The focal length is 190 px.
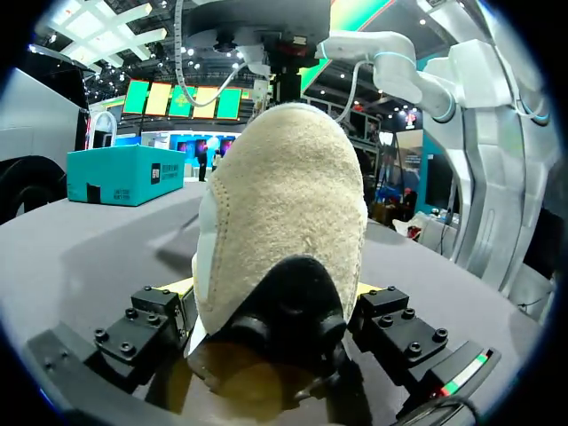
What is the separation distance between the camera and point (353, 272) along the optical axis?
0.069 metres

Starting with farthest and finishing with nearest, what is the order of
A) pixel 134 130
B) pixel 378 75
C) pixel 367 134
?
pixel 134 130, pixel 367 134, pixel 378 75

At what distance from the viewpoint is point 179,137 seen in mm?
4383

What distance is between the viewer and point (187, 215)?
1.110ft

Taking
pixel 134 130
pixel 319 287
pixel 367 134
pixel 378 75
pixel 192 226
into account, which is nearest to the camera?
pixel 319 287

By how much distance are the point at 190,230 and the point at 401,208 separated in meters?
3.079

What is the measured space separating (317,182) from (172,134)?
221.07 inches

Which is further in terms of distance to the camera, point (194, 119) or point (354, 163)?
point (194, 119)

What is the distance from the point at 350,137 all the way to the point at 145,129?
552.6 cm

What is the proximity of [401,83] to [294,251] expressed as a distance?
0.505 m

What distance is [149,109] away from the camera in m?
4.041

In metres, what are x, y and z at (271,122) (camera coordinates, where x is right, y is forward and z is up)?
(-0.003, 0.072, 0.038)

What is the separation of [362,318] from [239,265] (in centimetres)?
6.3

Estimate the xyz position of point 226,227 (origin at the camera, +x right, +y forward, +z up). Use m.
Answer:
(-0.019, 0.067, -0.006)

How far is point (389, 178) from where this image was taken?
2966 millimetres

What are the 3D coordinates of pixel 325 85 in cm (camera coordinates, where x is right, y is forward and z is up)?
(146.8, 478.8, 397.7)

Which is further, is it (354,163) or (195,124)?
(195,124)

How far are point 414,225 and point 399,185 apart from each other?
1.417 meters

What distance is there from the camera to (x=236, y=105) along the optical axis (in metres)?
4.741

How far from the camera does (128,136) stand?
3999 mm

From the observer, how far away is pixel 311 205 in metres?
0.068

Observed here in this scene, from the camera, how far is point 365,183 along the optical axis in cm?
223.3
